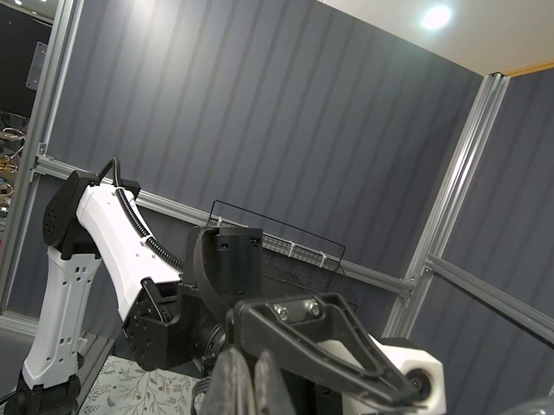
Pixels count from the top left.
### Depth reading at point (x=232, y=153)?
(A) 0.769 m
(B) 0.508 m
A

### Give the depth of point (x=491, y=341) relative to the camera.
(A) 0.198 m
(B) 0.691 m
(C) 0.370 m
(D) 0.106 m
B

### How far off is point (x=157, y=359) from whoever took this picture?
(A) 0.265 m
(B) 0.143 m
A

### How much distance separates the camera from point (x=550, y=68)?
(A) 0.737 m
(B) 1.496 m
A

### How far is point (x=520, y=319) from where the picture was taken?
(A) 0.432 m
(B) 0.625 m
B

